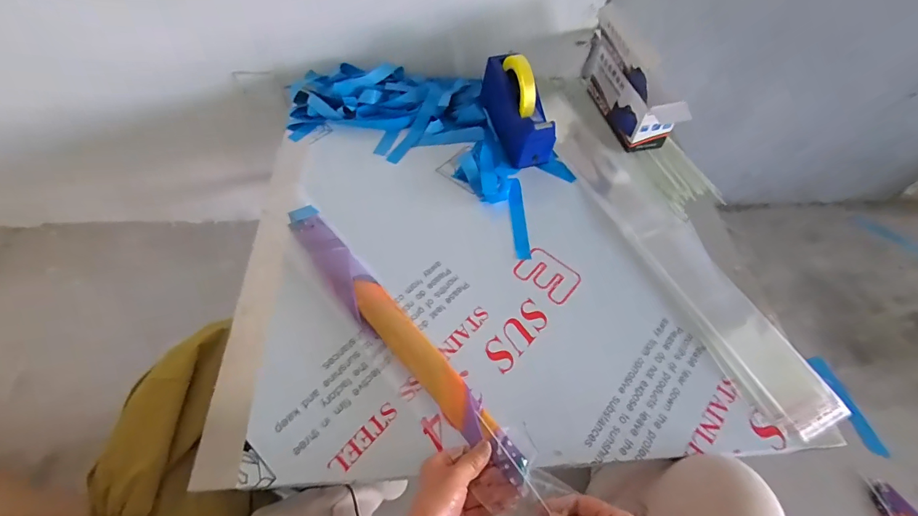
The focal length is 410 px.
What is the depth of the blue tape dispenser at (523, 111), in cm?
74.2
